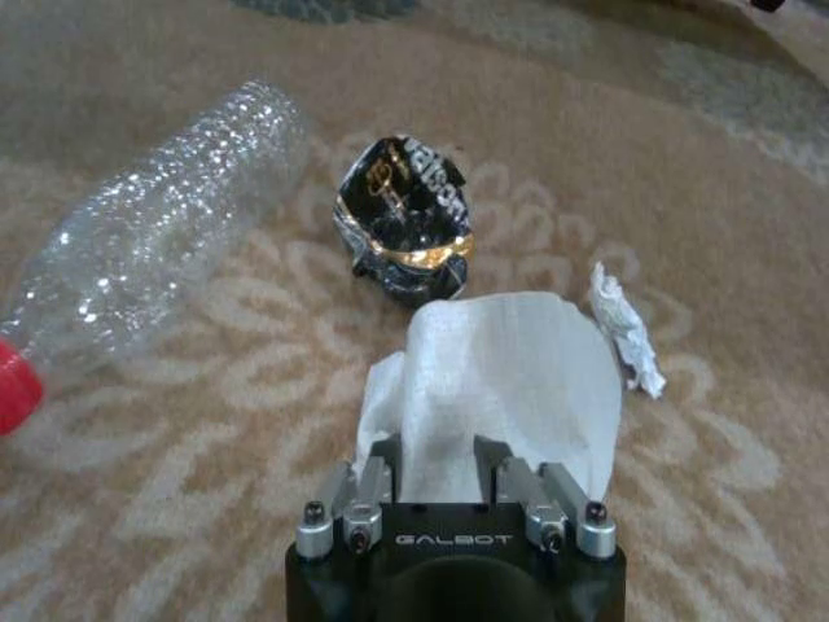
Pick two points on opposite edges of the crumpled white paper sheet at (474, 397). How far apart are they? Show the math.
Actual size ≈ 13.5 cm
Edges: (364, 397), (622, 397)
Apparent size = 622 - 364 = 258 px
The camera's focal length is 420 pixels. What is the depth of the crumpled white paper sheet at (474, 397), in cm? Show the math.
Depth = focal length × actual size / apparent size = 420 × 13.5 / 258 = 22.0 cm
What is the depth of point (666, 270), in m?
0.352
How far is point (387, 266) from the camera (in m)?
0.265
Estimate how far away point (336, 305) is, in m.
0.270
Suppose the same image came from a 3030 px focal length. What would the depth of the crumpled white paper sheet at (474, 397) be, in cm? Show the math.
Depth = focal length × actual size / apparent size = 3030 × 13.5 / 258 = 158.5 cm
